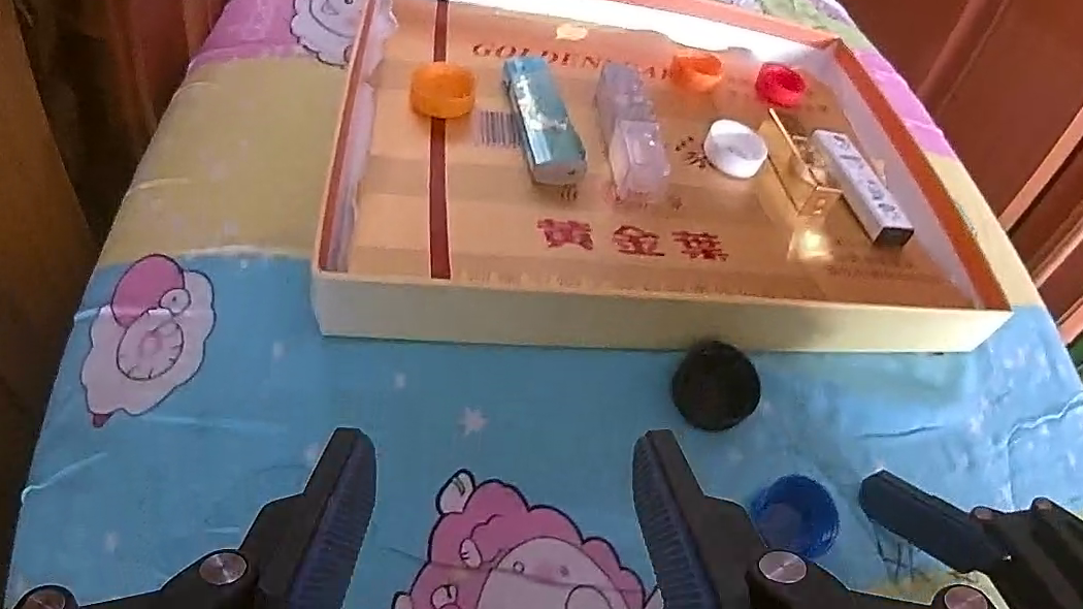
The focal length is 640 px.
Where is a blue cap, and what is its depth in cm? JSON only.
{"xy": [791, 515], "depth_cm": 18.8}
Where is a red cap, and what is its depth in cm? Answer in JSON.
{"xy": [780, 86], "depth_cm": 35.6}
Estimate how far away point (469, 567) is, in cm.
16.5
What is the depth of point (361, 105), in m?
0.263
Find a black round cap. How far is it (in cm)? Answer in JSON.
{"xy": [717, 384], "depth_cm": 20.7}
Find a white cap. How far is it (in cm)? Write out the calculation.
Pixel: (734, 147)
Opposite edges: (707, 131), (761, 167)
Span in pixels = √((761 - 707)² + (167 - 131)²) = 65 px
Actual span ≈ 3.1 cm
Depth = focal length · actual span / span in pixels = 640 · 3.1 / 65 = 30.5 cm
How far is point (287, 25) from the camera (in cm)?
31.4
